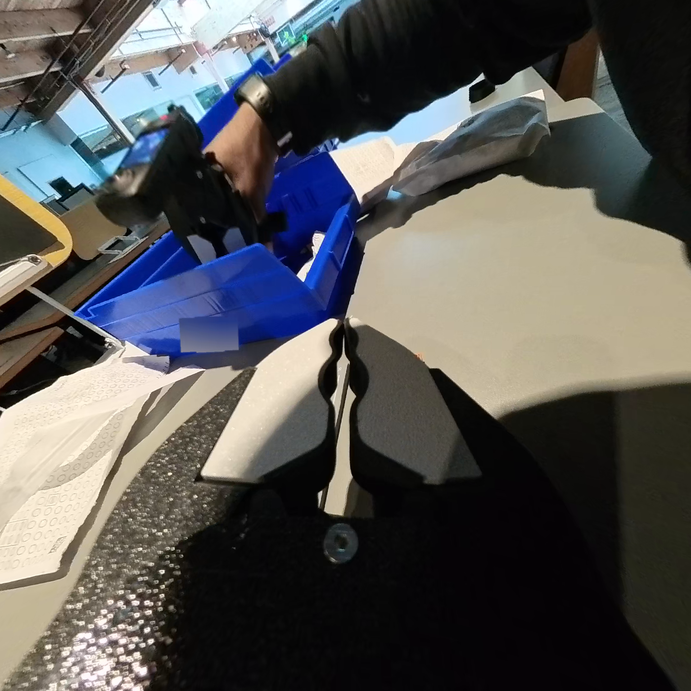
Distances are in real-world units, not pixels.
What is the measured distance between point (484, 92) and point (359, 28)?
1.783 feet

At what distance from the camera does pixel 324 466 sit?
73 millimetres

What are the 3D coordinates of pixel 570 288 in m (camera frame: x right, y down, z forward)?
(0.153, -0.038, 0.197)

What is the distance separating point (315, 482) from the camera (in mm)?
72

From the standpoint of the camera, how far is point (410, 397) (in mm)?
84

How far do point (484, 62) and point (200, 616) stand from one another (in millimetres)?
421

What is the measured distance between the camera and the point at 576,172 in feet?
0.928

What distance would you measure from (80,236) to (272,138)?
5.933 ft

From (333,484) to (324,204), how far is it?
339 mm

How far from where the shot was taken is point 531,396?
161mm

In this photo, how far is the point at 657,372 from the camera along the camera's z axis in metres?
0.143

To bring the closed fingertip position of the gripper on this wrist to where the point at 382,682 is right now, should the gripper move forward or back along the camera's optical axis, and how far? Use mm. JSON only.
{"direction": "back", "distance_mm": 107}

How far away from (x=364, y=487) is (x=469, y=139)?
420 mm

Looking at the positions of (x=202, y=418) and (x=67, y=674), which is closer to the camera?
(x=67, y=674)

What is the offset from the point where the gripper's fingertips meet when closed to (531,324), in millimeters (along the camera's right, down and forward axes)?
(124, -3, 49)

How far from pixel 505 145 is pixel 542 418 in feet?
1.083

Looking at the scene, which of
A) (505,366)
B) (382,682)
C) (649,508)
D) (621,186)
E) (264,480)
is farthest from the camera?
(621,186)

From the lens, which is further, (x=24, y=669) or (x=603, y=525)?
(x=603, y=525)

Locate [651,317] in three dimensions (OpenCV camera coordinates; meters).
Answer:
(0.171, -0.016, 0.162)

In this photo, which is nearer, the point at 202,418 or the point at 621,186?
the point at 202,418

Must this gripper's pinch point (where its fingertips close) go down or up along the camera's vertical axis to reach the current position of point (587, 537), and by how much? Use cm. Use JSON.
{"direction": "down", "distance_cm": 8.7}

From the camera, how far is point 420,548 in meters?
0.048

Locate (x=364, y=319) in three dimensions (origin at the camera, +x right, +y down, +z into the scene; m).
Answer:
(0.018, -0.024, 0.269)

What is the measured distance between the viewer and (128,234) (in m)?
2.155

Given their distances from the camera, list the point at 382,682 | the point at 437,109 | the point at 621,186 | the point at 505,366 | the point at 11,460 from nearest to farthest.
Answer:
the point at 382,682 < the point at 505,366 < the point at 621,186 < the point at 11,460 < the point at 437,109

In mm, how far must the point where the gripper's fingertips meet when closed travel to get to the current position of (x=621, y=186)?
281

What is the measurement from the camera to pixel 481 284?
0.235 metres
